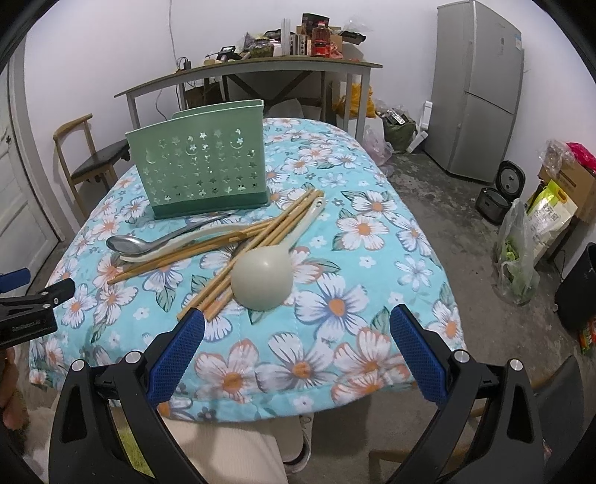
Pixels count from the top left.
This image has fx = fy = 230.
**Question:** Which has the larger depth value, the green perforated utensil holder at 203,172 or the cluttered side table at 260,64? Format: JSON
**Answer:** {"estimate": "cluttered side table"}

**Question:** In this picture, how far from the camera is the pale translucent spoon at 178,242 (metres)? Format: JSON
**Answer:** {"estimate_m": 0.238}

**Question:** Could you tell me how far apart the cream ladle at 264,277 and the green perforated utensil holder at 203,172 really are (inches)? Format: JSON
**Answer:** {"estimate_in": 6.7}

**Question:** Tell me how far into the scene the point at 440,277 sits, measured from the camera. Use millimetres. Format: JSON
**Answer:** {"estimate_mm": 226}

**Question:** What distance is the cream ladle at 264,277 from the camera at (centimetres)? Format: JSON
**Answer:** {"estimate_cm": 19.8}

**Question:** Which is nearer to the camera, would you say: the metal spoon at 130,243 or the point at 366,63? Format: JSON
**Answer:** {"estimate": "metal spoon at 130,243"}

